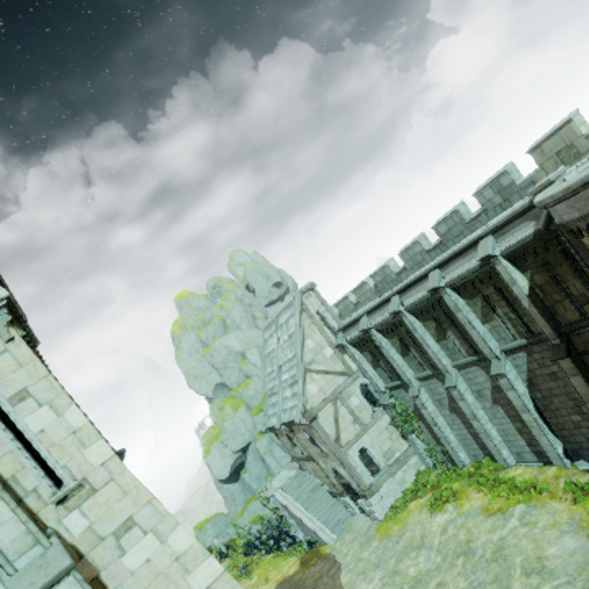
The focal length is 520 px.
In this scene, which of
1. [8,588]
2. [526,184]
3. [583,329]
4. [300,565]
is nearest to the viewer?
[8,588]

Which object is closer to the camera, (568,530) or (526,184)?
(568,530)

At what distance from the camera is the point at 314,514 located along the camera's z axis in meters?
34.0

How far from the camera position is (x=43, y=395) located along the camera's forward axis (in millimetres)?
10154

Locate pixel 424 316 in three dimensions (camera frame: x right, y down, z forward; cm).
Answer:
(617, 107, 2384)

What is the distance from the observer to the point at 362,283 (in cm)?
3356

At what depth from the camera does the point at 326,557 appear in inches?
1208

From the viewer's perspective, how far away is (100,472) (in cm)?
1000

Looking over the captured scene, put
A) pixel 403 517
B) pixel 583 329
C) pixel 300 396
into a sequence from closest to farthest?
pixel 583 329 → pixel 403 517 → pixel 300 396

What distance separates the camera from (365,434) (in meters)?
30.5

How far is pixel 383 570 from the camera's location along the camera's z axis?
24.3m

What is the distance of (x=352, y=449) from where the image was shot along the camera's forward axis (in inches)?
1183

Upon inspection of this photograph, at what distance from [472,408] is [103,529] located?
59.7 feet

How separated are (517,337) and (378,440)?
1358cm

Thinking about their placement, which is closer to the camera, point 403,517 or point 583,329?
point 583,329

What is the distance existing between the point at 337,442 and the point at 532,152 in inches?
746

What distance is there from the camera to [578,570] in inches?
593

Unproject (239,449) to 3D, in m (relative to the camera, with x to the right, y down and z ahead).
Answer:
(-4.11, 12.62, 43.63)

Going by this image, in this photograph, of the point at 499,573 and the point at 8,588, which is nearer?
the point at 8,588

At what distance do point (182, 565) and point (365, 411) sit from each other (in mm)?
22227

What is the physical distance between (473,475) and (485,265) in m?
12.3

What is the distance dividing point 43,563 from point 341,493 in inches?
1027

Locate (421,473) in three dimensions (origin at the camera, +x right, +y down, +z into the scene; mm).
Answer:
(7478, 10503, 29496)
